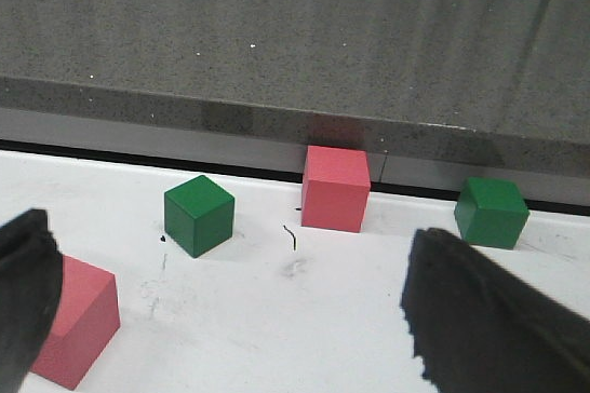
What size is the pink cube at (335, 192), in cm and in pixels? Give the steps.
True span ~ 8.0 cm
Edges: (331, 228), (340, 149)
Span in the image = sqrt((340 - 331)**2 + (228 - 149)**2) = 80 px
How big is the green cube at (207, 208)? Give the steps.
True span ~ 7.2 cm
Edges: (168, 232), (231, 195)
Span in the image = sqrt((231 - 168)**2 + (232 - 195)**2) = 73 px
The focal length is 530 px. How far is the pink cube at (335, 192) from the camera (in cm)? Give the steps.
Depth = focal length * true span / span in the image = 530 * 8.0 / 80 = 53.0 cm
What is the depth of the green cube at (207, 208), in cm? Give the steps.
Depth = focal length * true span / span in the image = 530 * 7.2 / 73 = 52.3 cm
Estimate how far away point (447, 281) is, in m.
0.094
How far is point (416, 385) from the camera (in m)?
0.399
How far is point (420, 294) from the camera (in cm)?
10.3
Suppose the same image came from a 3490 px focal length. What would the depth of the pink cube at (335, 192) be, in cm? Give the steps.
Depth = focal length * true span / span in the image = 3490 * 8.0 / 80 = 349.0 cm
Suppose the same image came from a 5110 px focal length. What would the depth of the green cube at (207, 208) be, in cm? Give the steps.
Depth = focal length * true span / span in the image = 5110 * 7.2 / 73 = 504.0 cm
